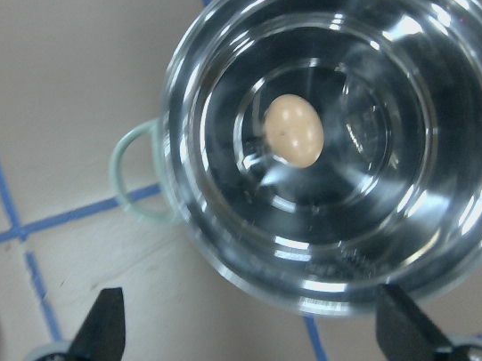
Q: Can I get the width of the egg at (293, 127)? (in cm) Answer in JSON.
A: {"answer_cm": 5.7}
